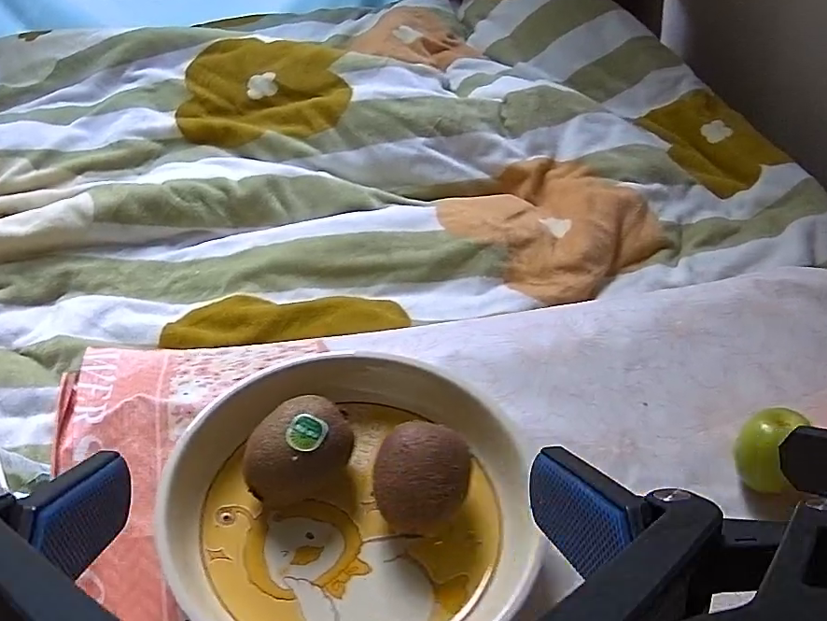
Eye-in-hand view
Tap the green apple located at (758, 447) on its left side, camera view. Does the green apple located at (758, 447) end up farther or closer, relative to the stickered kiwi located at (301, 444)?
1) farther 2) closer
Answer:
1
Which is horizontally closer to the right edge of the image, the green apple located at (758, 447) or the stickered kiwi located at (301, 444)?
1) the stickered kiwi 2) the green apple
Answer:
2
